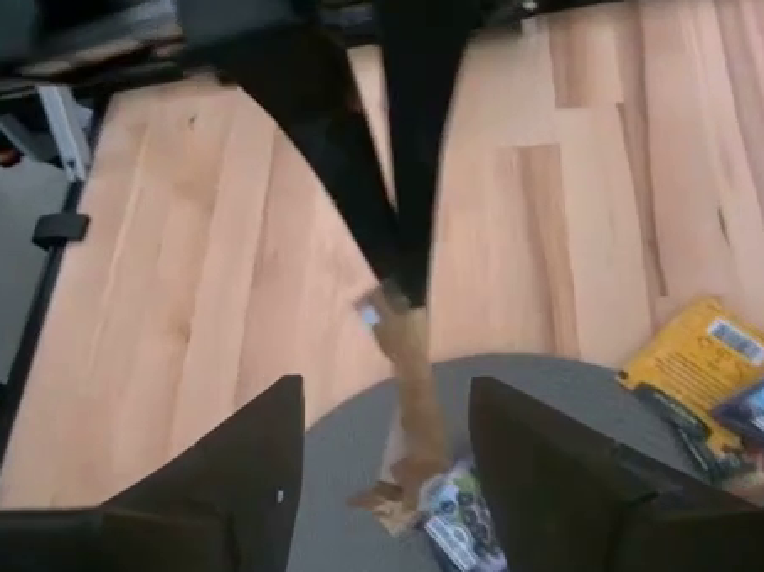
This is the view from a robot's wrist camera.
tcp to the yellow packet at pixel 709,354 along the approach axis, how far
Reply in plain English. The gripper's remaining advance to be level with the yellow packet at pixel 709,354 is 18.1 cm.
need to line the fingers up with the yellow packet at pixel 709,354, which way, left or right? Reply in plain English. Horizontally, the yellow packet at pixel 709,354 is offset from the gripper to the right.
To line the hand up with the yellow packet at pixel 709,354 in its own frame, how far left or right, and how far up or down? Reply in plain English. The alignment correction needed for the yellow packet at pixel 709,354 in the gripper's own frame is 19.8 cm to the right and 7.7 cm down.
